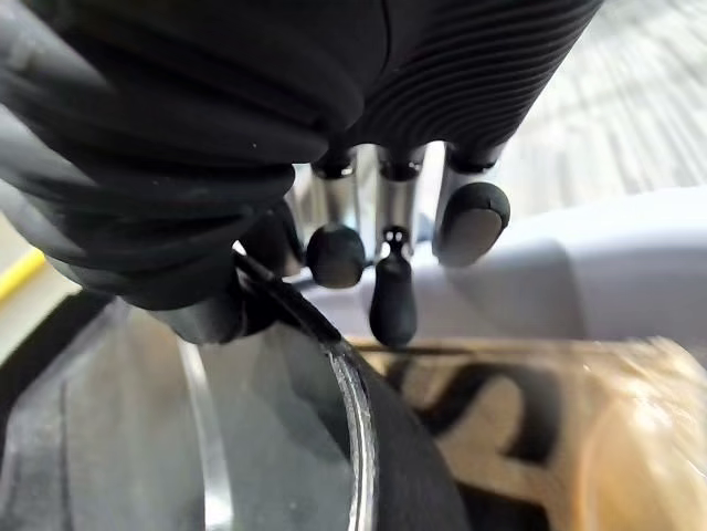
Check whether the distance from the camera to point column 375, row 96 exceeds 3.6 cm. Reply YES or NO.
YES.
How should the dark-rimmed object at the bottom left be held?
Gently, by its rim.
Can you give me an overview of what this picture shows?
Black robotic fingers with ribbed covers and dark rounded tips reach down from the top of the view, and a thick ribbed black part is at the left. Below them is a dark-rimmed object with a grey, somewhat see-through-looking surface, next to a tan surface with bold black markings under something shiny and clear. A pale curved edge and a light grey streaked surface are in the background.
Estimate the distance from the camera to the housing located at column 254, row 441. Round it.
14 cm.
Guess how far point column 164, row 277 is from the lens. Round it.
7 cm.
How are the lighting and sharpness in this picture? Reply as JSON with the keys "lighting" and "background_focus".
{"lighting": "bright, with strong highlights and dark shadows", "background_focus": "blurry"}
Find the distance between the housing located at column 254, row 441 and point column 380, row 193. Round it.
11 cm.
